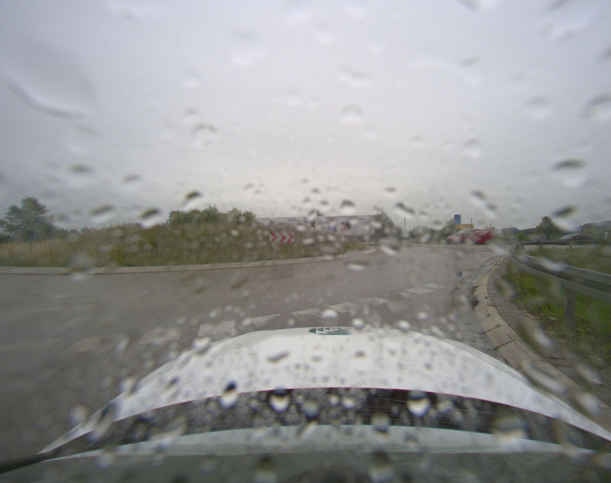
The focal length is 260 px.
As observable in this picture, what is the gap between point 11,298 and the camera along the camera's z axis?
6.61 metres

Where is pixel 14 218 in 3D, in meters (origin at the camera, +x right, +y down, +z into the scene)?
(-36.27, -2.96, 36.27)

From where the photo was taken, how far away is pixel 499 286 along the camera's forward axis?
5.85 metres

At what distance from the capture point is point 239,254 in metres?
13.2

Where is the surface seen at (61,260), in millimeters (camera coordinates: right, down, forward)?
(-9809, 733, 11653)

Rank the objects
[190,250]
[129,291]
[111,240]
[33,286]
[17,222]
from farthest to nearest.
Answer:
[17,222] → [111,240] → [190,250] → [33,286] → [129,291]

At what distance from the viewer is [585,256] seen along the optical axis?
13059 mm

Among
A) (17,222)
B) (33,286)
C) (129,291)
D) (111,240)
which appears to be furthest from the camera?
(17,222)

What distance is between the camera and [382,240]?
3630cm

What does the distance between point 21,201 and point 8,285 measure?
3871cm

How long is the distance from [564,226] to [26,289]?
55.3 m

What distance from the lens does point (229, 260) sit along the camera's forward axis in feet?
38.6

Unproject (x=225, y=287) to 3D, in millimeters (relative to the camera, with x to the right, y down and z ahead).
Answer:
(-2030, 1174, 7174)

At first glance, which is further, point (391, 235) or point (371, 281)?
point (391, 235)

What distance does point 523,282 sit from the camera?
507 centimetres

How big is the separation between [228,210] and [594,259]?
24580mm

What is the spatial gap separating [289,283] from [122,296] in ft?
12.6

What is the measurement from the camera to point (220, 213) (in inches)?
847

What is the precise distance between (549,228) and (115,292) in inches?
2064

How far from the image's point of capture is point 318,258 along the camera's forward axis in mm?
13127

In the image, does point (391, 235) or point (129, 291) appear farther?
point (391, 235)

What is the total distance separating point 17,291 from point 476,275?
12.9 metres

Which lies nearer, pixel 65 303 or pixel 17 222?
pixel 65 303
